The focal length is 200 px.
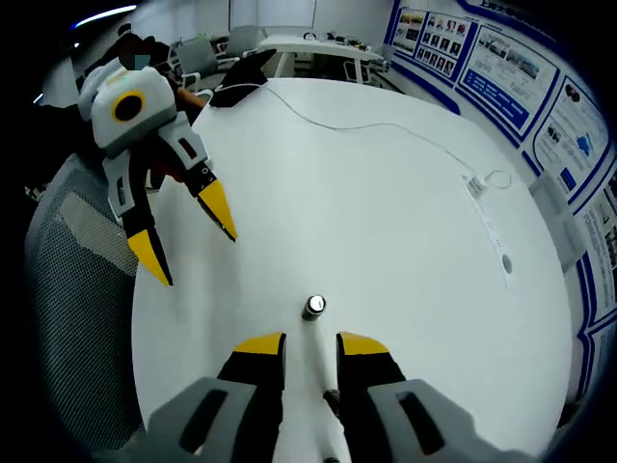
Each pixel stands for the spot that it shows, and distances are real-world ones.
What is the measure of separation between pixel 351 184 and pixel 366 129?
0.185 metres

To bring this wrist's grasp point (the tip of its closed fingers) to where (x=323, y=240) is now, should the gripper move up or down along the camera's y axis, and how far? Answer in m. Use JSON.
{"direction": "up", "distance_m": 0.060}

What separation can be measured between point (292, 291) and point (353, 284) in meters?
0.065

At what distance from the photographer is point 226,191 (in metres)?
0.256

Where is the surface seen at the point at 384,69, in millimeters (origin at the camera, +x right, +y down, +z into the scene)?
(1129, -2639, 2218)

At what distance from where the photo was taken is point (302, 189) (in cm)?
26.9

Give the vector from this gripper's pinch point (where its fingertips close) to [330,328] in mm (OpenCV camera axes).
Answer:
(14, 27, 62)

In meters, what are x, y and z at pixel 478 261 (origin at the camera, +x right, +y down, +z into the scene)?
(0.269, 0.037, 0.247)

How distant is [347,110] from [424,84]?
300.0cm

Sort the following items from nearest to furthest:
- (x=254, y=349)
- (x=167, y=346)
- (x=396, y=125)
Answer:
(x=254, y=349), (x=167, y=346), (x=396, y=125)

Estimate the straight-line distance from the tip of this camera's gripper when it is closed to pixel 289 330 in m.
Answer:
0.068

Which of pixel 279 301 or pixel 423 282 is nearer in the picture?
pixel 279 301

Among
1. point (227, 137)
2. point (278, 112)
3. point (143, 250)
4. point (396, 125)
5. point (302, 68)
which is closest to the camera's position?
point (143, 250)

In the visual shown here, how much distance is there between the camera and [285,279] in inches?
8.17

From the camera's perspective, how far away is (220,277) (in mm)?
199

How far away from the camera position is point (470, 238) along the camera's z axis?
0.877ft

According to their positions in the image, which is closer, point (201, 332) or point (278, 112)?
point (201, 332)

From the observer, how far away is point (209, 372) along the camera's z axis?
14.9 cm

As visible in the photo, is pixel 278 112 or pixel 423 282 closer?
pixel 423 282

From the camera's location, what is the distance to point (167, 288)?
0.601ft

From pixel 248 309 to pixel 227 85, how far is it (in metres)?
0.473

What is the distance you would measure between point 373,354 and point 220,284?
172 mm

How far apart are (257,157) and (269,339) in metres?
0.273

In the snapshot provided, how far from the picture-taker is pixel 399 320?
0.643 feet

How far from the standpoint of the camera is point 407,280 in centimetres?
22.1

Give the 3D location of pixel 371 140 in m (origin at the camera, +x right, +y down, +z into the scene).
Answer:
(0.117, -0.193, 0.354)

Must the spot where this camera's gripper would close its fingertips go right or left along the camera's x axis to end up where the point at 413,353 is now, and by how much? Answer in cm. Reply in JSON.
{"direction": "right", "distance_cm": 10.7}
